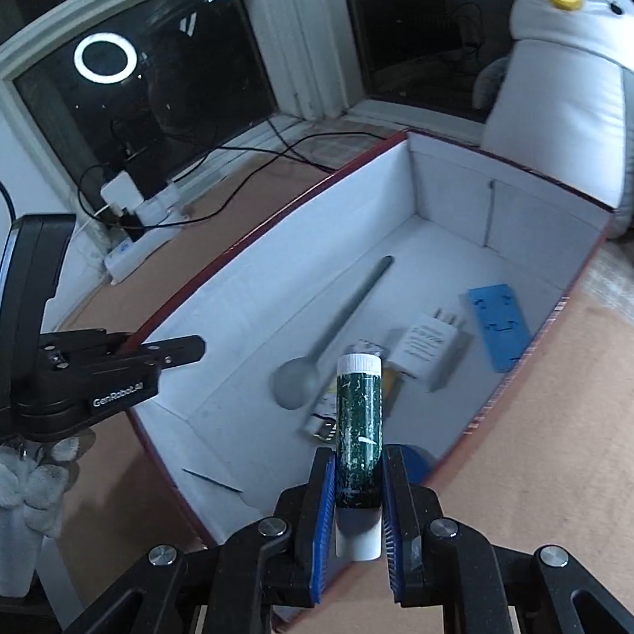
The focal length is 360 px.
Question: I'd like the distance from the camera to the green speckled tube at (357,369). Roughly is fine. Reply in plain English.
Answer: The green speckled tube at (357,369) sits 5 inches from the camera.

